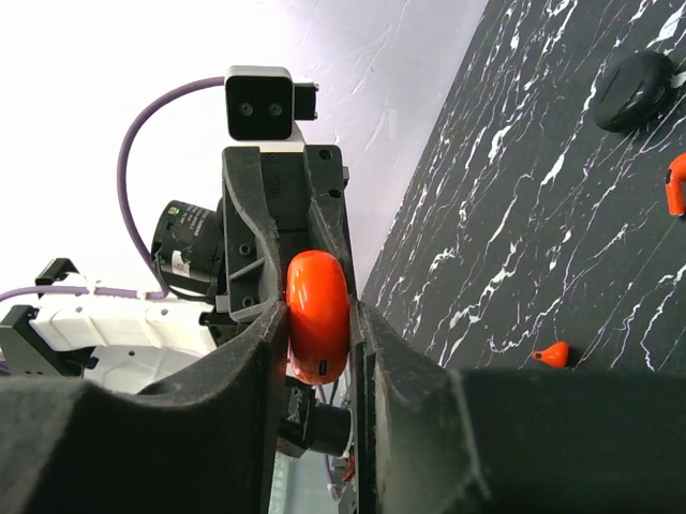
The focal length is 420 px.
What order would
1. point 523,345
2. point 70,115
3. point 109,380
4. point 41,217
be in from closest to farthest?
point 523,345
point 109,380
point 70,115
point 41,217

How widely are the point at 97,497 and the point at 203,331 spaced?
350 mm

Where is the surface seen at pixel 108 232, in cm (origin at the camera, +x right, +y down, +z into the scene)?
(-41.5, -5.0, 74.0)

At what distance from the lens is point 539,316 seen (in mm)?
295

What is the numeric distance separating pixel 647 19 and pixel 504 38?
0.261 metres

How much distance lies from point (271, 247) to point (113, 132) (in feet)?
2.074

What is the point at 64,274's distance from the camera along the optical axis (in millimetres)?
414

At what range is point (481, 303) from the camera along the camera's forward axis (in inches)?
14.72

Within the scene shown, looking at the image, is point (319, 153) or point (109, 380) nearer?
point (319, 153)

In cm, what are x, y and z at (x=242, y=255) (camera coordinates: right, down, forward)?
(-5.6, -0.3, 23.4)

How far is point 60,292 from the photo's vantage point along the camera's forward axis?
39.6cm

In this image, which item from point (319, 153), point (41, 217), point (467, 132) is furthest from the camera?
point (41, 217)

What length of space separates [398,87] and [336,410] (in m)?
0.508

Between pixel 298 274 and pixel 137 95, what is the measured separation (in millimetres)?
656

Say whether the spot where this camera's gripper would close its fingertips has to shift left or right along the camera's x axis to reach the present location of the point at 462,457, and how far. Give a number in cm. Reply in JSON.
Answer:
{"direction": "right", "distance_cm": 1.8}

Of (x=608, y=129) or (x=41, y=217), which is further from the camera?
(x=41, y=217)

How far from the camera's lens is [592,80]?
0.323m

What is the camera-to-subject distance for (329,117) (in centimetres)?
69.8

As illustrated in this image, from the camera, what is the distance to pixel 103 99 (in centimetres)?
65.5

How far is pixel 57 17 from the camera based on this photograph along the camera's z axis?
60.9cm

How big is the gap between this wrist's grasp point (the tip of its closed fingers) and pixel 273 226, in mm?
65

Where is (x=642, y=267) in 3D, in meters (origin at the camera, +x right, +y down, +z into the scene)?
(0.163, 0.003, 0.228)

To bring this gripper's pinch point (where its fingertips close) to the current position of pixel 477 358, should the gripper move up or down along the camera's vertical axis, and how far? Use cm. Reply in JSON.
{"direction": "down", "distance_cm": 6.5}

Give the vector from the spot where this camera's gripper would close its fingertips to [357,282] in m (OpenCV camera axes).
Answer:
(0.034, 0.024, 0.657)

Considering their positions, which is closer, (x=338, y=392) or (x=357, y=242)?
(x=338, y=392)

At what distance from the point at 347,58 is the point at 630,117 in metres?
0.504

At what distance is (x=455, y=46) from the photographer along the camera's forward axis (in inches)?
26.22
